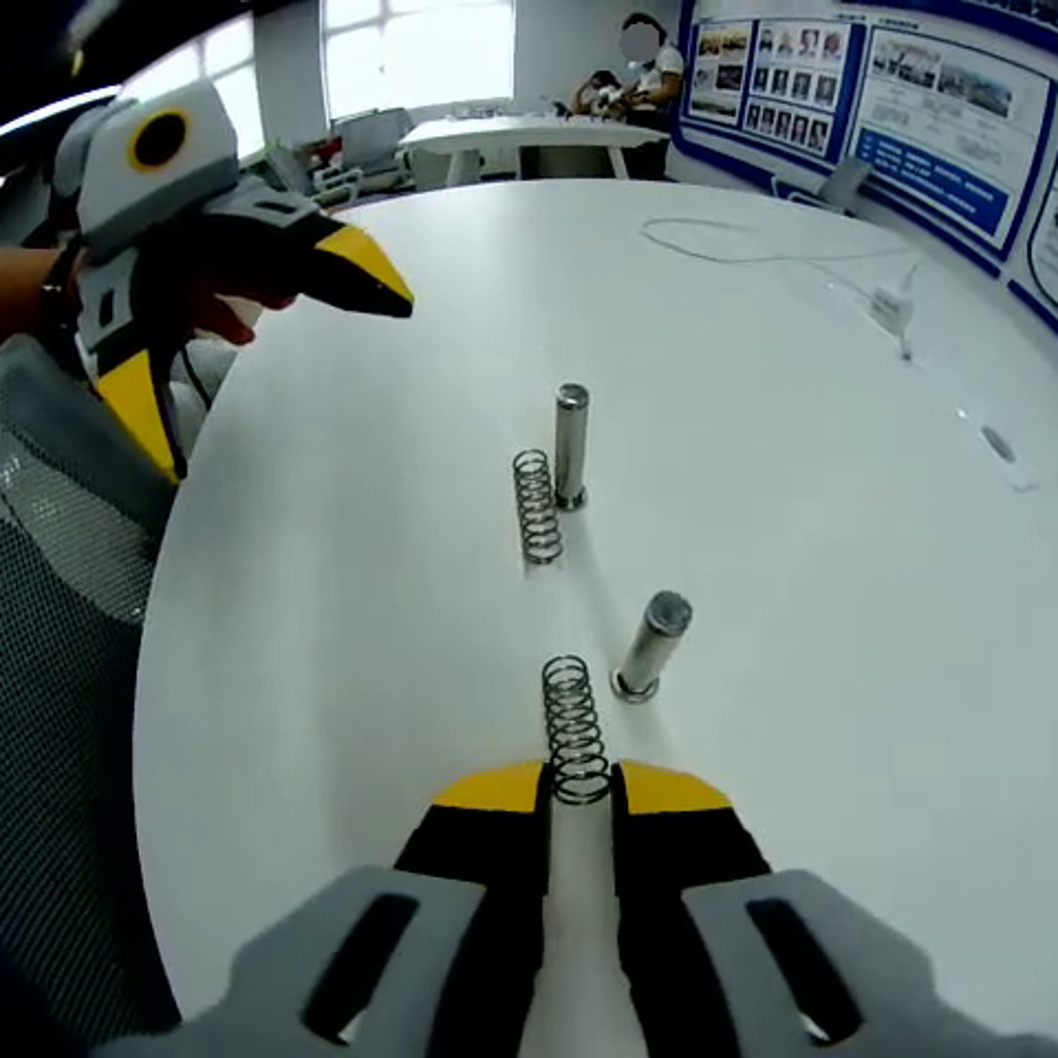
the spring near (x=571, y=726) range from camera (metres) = 0.15
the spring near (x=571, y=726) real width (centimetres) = 2
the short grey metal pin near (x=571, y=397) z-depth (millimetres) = 154
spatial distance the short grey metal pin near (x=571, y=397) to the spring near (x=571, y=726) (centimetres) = 11
